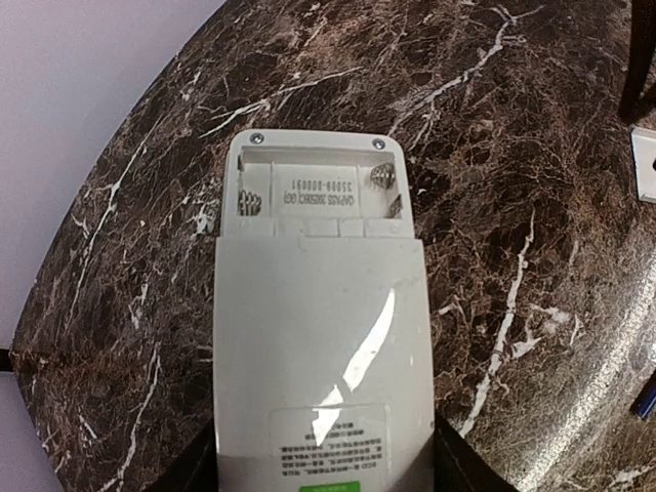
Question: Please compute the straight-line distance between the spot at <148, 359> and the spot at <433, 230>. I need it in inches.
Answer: Roughly 10.2 in.

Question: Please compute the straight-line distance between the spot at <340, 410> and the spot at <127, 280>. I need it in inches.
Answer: Roughly 12.2 in.

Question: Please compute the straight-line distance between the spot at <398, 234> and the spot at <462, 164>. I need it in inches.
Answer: Roughly 6.5 in.

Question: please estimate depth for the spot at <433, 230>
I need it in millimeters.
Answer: 221 mm from the camera.

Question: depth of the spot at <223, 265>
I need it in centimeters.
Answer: It's 8.2 cm away.

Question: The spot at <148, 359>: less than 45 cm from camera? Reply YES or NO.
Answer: YES

